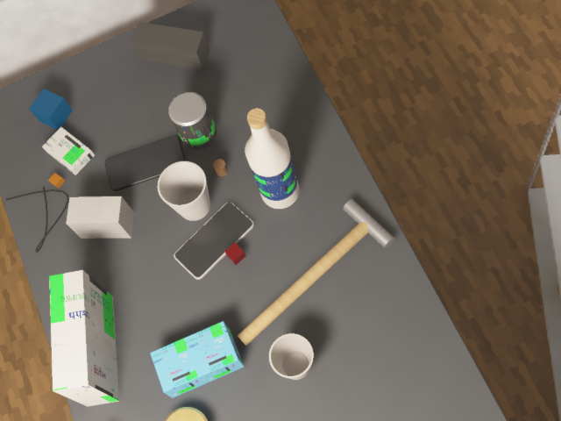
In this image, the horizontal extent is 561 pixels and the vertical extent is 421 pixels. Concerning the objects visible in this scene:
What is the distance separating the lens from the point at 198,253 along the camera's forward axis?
154.6cm

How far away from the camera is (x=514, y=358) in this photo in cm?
207.3

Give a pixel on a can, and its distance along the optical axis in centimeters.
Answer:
[193,120], 154.1 centimeters

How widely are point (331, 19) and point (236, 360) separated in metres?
1.437

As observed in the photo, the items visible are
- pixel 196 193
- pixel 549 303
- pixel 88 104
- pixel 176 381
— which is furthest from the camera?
pixel 549 303

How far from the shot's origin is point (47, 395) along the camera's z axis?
7.201ft

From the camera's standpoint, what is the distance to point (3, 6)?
1662 millimetres

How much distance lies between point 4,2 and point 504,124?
139.1 cm

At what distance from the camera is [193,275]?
1532 mm

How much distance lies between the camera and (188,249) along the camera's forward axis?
1.553 meters

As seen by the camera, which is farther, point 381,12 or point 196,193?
point 381,12

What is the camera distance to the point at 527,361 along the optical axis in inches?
81.33

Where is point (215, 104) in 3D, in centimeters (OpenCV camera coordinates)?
(-13.5, -21.9, 167.6)

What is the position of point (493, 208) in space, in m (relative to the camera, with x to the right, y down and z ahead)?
(0.586, -0.006, 2.232)

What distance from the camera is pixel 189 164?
1515mm

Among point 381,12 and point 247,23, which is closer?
point 247,23

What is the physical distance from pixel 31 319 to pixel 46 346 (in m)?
0.097

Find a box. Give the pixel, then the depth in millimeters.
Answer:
(68, 151), 1649 millimeters

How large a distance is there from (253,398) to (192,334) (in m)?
0.158
